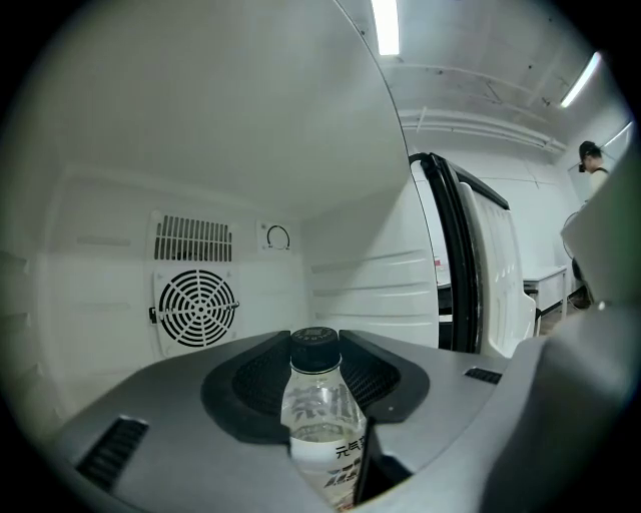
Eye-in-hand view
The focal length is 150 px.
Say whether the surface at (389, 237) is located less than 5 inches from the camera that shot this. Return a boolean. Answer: False
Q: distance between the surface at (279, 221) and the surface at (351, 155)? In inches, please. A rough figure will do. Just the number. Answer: 6
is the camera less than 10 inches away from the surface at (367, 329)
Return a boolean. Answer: True
